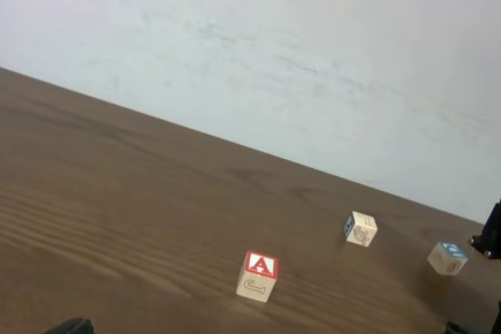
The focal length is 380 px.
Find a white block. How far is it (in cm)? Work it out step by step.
Pixel: (447, 258)
Edge pixels: (435, 246), (458, 270)
Size in the image = √((458 - 435)² + (270 - 246)²) = 33 px
Physical size ≈ 4.1 cm
Depth = focal length · physical size / size in the image = 380 · 4.1 / 33 = 47.2 cm
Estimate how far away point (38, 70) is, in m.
0.605
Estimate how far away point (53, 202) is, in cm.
36.4
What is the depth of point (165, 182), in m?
0.454
